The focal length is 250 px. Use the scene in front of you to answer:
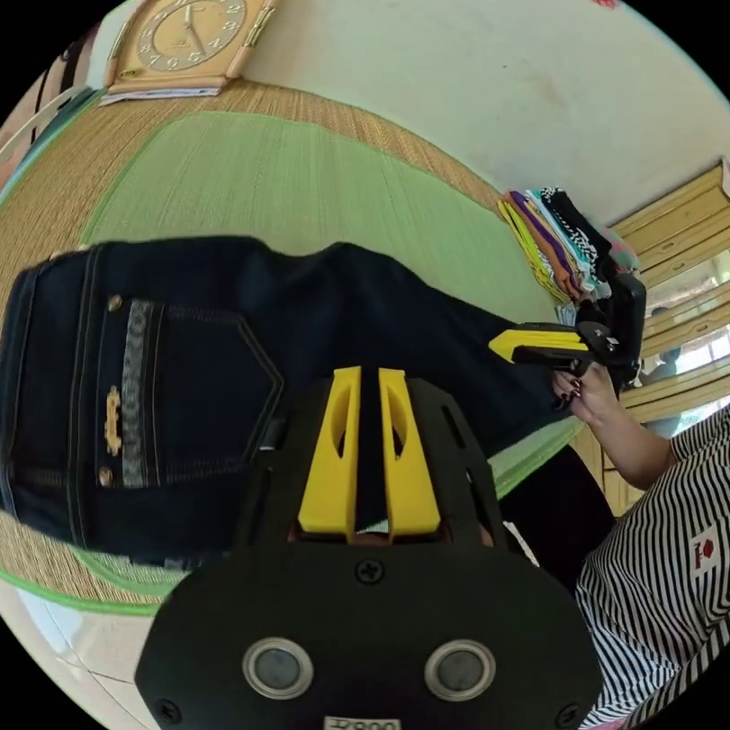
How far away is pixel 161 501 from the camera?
0.548 feet

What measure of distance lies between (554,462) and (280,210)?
34.85 inches

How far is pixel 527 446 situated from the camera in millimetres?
504

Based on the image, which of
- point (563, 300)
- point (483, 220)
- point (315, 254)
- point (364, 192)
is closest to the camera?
point (315, 254)

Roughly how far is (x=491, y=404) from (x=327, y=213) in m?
0.487

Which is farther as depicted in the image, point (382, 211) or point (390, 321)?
point (382, 211)

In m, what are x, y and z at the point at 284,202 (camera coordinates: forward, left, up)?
(0.387, 0.143, 0.289)

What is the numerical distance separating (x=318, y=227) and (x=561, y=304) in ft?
4.129

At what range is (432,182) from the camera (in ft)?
2.318

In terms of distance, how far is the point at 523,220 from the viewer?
96.0 cm

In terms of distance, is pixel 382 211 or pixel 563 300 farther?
pixel 563 300

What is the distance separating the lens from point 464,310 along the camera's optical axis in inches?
19.74

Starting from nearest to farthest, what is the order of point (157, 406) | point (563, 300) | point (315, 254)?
point (157, 406)
point (315, 254)
point (563, 300)

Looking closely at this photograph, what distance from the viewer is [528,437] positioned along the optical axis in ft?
1.705

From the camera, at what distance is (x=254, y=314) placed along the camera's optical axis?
276 millimetres

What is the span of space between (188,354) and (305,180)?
1.377 feet

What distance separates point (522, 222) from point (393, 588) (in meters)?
1.392

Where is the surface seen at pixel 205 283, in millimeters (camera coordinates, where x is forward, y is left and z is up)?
(243, 178, 93)

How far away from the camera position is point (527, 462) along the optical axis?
48.9cm

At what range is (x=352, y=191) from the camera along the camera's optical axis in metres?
0.484

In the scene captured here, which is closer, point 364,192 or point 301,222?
point 301,222

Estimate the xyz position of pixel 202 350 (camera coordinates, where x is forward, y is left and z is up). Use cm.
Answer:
(23.6, 17.1, 1.7)

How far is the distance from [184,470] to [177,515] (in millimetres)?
45
